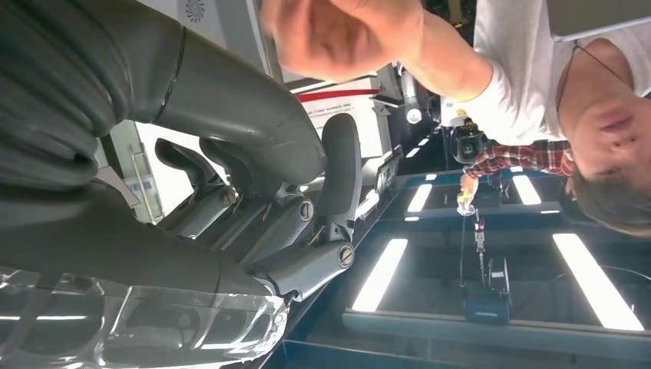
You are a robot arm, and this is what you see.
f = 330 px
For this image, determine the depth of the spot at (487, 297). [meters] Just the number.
2.05
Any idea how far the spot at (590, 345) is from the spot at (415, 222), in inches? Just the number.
73
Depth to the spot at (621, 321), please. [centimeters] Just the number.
192
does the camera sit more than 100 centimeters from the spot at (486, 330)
Yes.
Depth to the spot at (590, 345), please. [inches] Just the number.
75
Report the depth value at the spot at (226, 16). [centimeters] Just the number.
130
